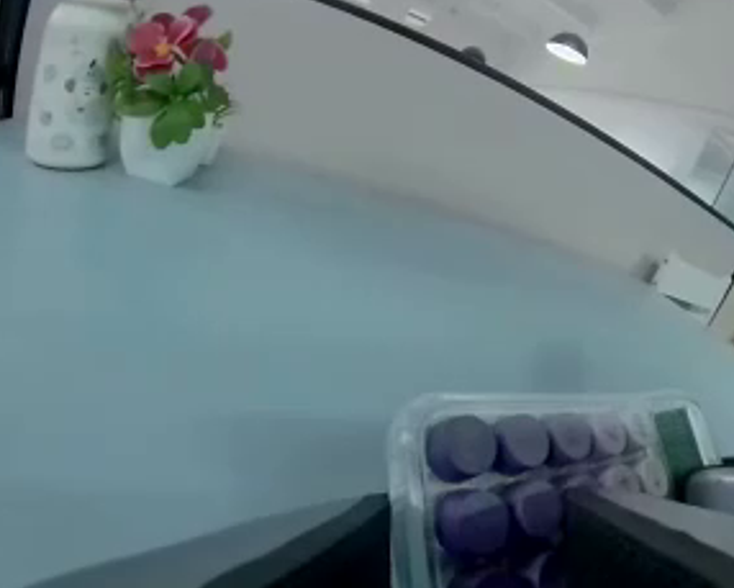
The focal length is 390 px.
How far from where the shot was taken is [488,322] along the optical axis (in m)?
0.31

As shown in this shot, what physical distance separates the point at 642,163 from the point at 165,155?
0.84 meters

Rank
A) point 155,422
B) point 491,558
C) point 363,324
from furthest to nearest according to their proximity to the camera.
point 363,324 > point 155,422 > point 491,558

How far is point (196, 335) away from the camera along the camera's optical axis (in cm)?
20.5

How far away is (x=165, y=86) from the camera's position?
0.29 meters

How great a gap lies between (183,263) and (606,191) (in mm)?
765

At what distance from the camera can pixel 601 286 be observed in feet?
1.84

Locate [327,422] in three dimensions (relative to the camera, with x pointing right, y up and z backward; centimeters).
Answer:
(-2.0, -5.8, -17.7)

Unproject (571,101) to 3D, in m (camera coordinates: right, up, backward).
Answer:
(2.818, 2.885, -4.787)

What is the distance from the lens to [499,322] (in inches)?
12.55

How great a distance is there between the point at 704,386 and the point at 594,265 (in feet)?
1.31

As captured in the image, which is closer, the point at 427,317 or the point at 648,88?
the point at 427,317

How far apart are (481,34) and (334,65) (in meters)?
6.33

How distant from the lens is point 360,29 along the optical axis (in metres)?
0.51

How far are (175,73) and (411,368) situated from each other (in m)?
0.29

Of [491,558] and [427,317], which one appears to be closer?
[491,558]

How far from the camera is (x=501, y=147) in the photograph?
615 millimetres

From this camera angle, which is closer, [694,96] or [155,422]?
[155,422]

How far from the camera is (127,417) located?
0.491 feet

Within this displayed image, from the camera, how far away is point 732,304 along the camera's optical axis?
0.94 m

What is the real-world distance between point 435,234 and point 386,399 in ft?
1.07

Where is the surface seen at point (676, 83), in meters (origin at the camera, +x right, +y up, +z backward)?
(3.292, 2.474, -3.136)

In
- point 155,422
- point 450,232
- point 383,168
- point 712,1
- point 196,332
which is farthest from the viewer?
point 712,1
